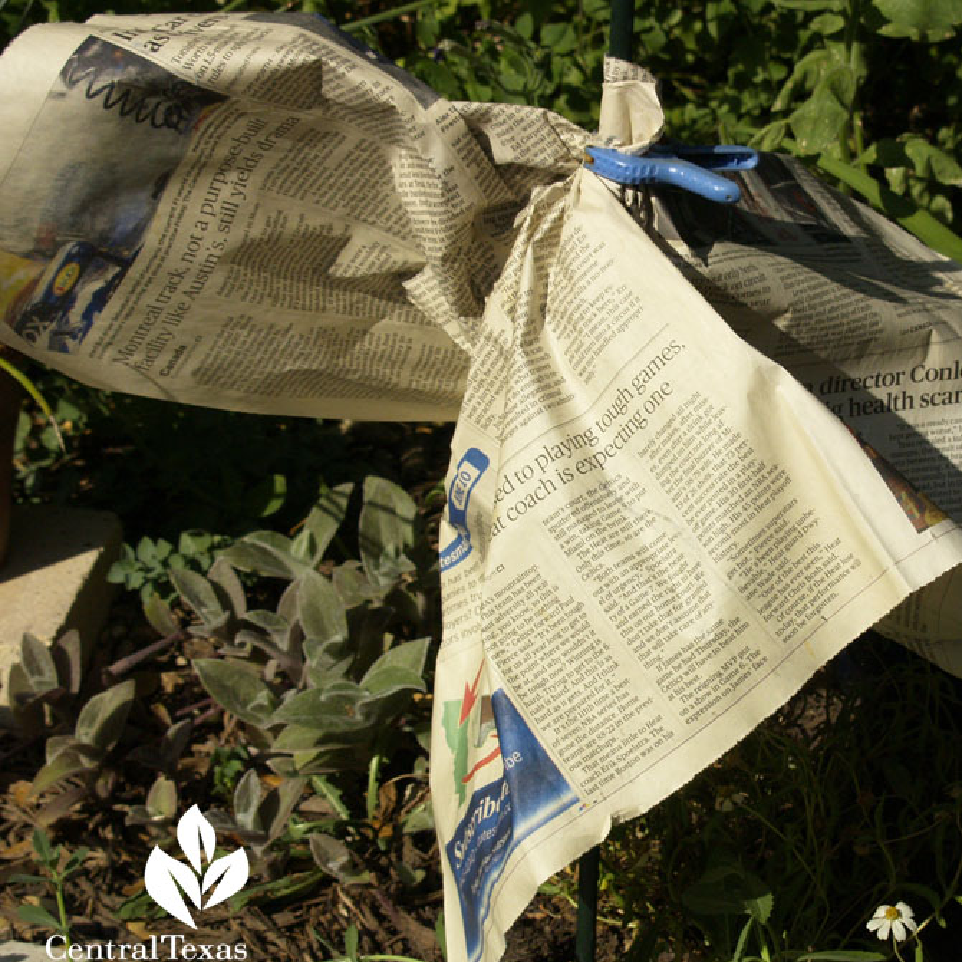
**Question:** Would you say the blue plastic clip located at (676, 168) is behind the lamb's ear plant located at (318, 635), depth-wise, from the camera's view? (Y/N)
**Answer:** N

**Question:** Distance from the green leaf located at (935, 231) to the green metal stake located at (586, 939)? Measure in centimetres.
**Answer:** Best guess: 47.5 centimetres.

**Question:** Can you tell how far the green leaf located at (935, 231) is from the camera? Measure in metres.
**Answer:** 1.028 metres.

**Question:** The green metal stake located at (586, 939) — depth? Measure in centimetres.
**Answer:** Roughly 85.4 centimetres.

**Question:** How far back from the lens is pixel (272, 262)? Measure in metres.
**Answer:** 0.767 metres from the camera.

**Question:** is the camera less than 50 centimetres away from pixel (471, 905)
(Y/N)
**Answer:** N

